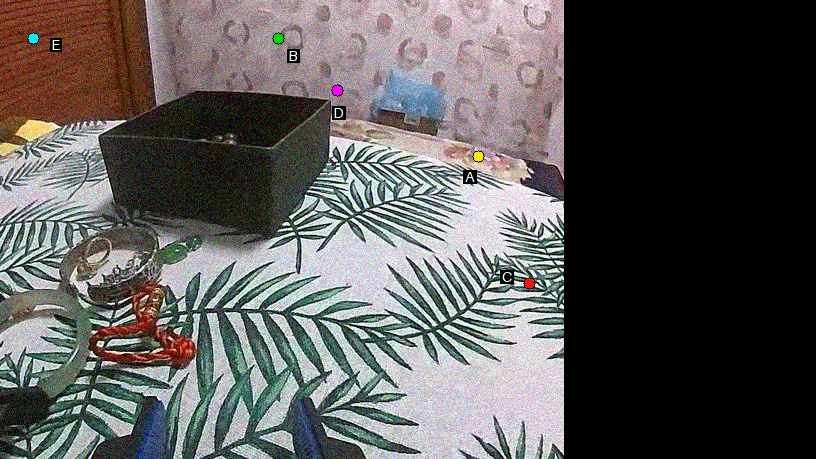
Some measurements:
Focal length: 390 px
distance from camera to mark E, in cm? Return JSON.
{"estimate_cm": 87.1}
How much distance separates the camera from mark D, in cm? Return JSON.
{"estimate_cm": 206.4}
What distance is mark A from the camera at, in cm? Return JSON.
{"estimate_cm": 122.8}
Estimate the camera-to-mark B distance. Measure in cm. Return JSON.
{"estimate_cm": 199.6}
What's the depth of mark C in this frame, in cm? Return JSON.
{"estimate_cm": 21.1}
